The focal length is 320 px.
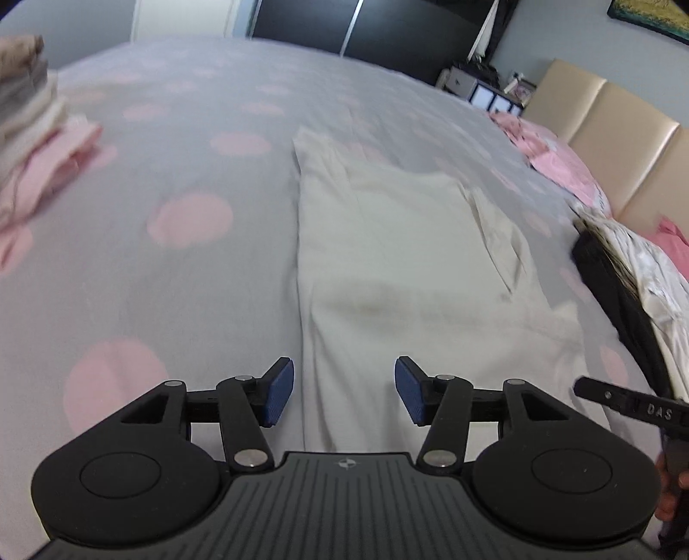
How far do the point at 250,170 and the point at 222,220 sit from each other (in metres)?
0.089

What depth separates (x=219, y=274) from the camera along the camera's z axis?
0.209 meters

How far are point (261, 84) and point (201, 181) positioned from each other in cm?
41.3

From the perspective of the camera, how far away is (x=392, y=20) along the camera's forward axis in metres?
1.665

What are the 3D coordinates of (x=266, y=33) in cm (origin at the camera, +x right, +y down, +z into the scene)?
(-56.4, -181.2, 170.7)

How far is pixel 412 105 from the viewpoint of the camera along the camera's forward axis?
80.1 cm

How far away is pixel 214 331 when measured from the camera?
181 mm

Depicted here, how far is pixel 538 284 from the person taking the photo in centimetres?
32.4

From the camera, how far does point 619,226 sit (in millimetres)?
568

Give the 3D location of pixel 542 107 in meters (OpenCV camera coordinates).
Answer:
(1.036, -0.953, 1.266)

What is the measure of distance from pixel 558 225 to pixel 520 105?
4.626 ft

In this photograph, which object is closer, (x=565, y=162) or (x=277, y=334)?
(x=277, y=334)

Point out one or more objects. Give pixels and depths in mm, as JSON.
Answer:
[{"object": "cream garment", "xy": [387, 258], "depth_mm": 267}, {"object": "grey bedspread", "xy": [194, 280], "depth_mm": 199}]

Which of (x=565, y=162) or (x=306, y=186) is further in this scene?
(x=565, y=162)

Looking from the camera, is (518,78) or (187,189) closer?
(187,189)

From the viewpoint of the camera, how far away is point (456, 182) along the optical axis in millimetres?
441

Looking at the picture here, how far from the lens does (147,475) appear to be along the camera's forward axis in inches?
1.84

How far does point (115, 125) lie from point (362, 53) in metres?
2.189
